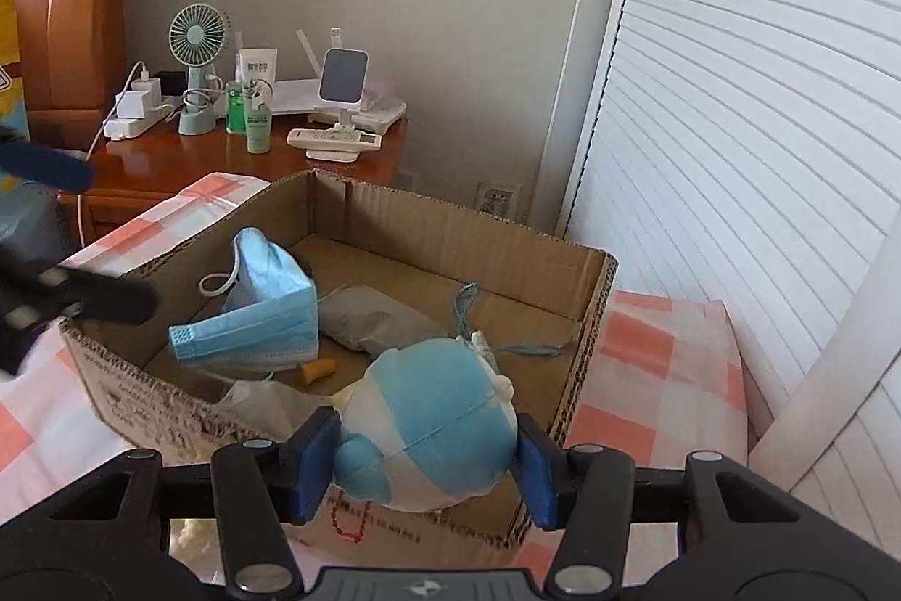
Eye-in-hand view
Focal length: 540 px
From this photo, how wide is the blue-and-white soft toy (cm)? Roughly is fine. Probably around 4 cm.
Please compare the blue-and-white soft toy and the cardboard box @ x=408, y=246 and say which is nearer to the camera. Closer: the blue-and-white soft toy
If you stretched a string from the blue-and-white soft toy @ x=429, y=416 straight to the cardboard box @ x=408, y=246, how long would it be (cm)? Roughly is fine. Approximately 33 cm.
